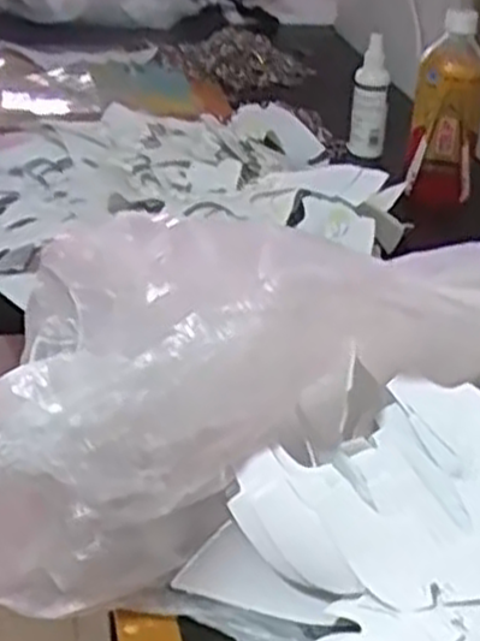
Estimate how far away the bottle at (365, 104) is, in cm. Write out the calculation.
Endpoints: (377, 32), (363, 160)
Actual span ≈ 13.9 cm
Span in the image = √((377 - 363)² + (160 - 32)²) = 129 px
Focal length ≈ 930 px
Distance = focal length × actual span / span in the image = 930 × 13.9 / 129 = 100.2 cm
